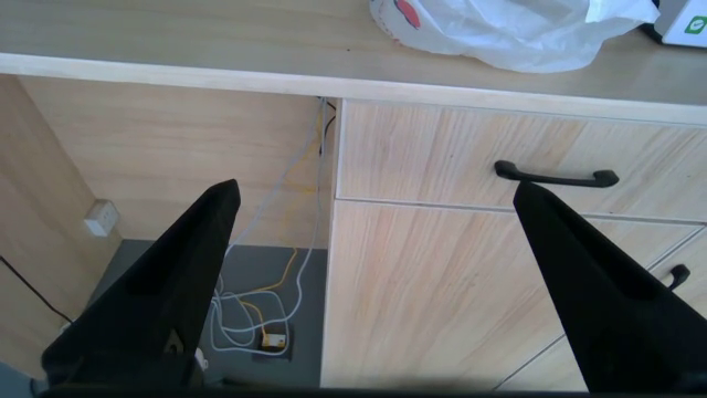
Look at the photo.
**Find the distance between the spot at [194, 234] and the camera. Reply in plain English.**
In camera coordinates, the spot at [194, 234] has a depth of 96 mm.

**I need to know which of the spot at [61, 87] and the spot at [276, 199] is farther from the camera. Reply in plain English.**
Of the spot at [61, 87] and the spot at [276, 199], the one with the larger depth is the spot at [276, 199].

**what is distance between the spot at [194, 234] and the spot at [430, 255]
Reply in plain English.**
distance from the spot at [194, 234] to the spot at [430, 255] is roughly 445 mm

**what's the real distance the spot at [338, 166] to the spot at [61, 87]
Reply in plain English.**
A string stretched from the spot at [338, 166] to the spot at [61, 87] would measure 848 mm.

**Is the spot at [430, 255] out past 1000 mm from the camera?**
No

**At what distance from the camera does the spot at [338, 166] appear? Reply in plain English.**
The range from the camera to the spot at [338, 166] is 402 mm.

